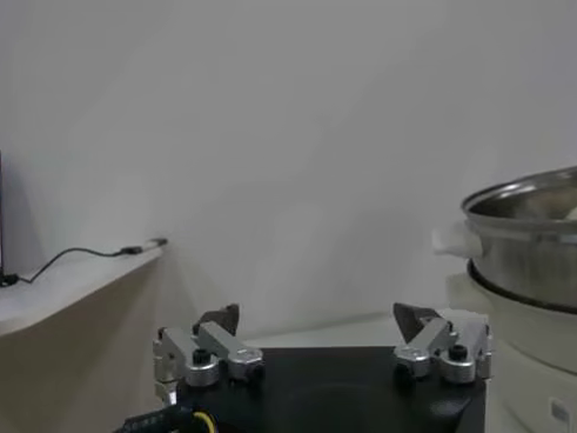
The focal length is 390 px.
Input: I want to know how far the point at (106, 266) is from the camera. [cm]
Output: 61.2 cm.
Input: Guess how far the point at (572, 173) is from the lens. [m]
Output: 0.456 m.
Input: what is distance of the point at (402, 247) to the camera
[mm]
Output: 676 mm.
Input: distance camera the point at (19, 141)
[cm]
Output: 76.0 cm.
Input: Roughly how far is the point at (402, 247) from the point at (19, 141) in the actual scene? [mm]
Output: 758 mm.
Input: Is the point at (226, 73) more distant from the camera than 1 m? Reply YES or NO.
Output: NO.
